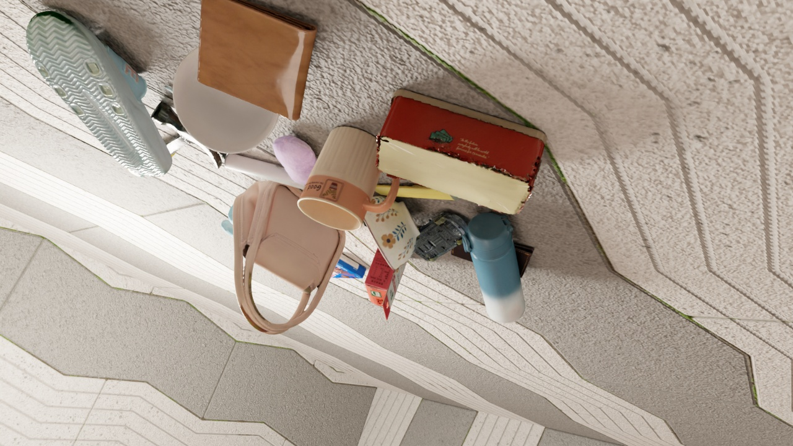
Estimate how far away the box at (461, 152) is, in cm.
60.6
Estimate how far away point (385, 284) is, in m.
0.980
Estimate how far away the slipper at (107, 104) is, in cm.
74.7
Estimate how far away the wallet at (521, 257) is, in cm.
89.0
